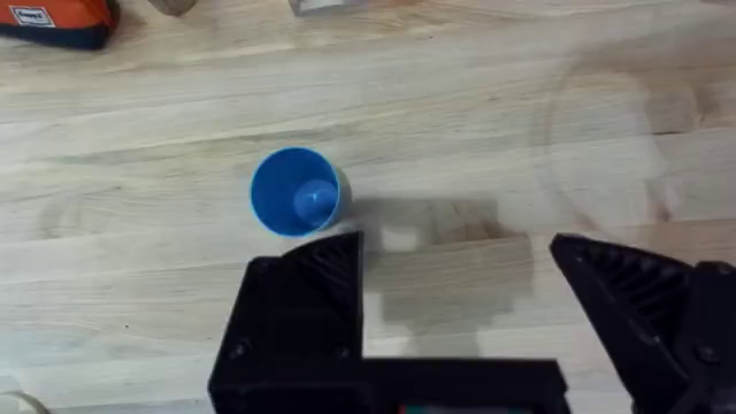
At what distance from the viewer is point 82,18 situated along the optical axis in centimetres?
45.2

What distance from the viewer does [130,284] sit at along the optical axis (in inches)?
18.14

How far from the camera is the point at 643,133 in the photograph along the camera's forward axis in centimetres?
42.9

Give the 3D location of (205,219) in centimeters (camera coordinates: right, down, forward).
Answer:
(-17.5, 0.8, 45.9)

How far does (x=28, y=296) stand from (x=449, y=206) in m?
0.478

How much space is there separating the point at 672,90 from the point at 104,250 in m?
0.630

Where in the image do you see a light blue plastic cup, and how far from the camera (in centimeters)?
[297, 192], 44.8 centimeters

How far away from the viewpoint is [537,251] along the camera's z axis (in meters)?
0.428

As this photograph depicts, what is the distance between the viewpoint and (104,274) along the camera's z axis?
1.522 ft

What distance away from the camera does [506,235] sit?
43.2cm

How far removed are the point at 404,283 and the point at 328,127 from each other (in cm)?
18.7

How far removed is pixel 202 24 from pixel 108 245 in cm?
27.1

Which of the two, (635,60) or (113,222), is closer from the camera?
(635,60)

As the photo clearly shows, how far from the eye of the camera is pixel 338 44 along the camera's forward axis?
0.463 metres

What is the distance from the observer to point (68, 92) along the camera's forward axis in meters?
0.485

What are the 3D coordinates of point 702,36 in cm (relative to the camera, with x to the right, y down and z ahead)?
(34.9, -18.1, 43.3)
